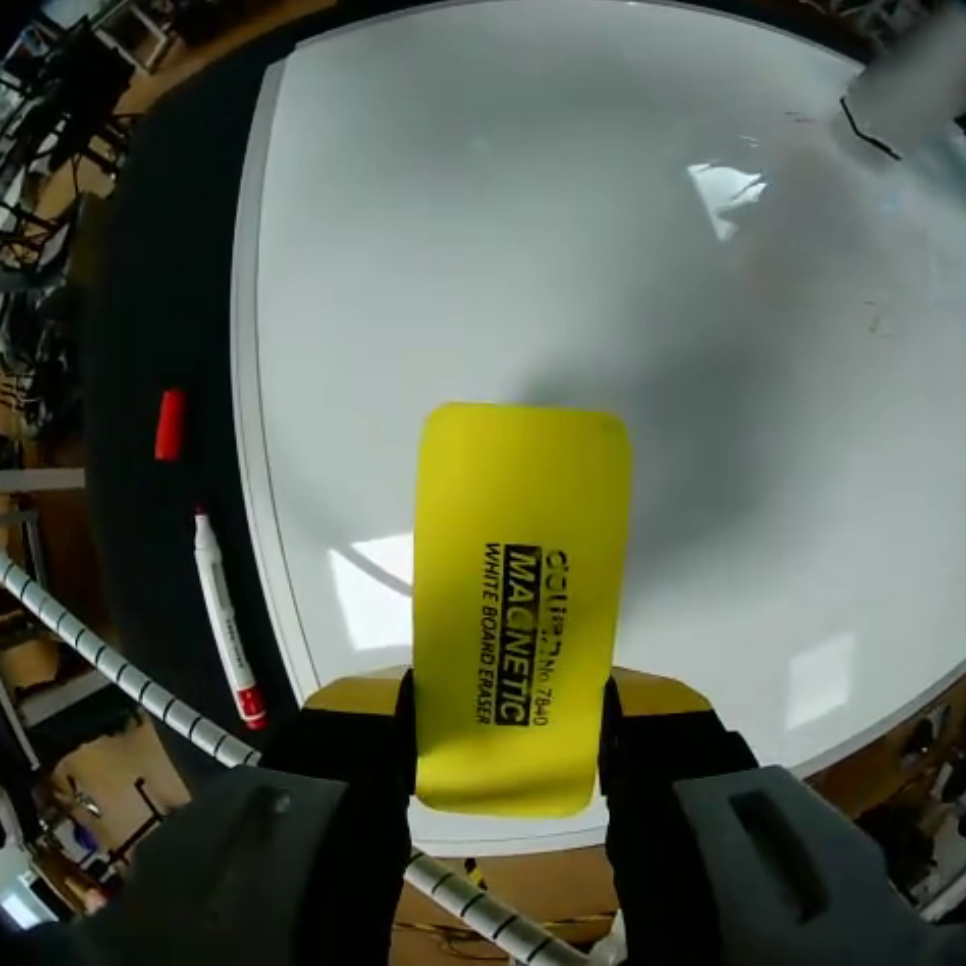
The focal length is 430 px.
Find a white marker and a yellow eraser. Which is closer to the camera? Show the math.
White marker: at (241, 679), depth ≈ 18.3 cm
Yellow eraser: at (522, 488), depth ≈ 8.9 cm
Compare the depths: 8.9 < 18.3
Closer: yellow eraser
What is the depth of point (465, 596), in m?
0.088
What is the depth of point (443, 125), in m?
0.169
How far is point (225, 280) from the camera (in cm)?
17.9
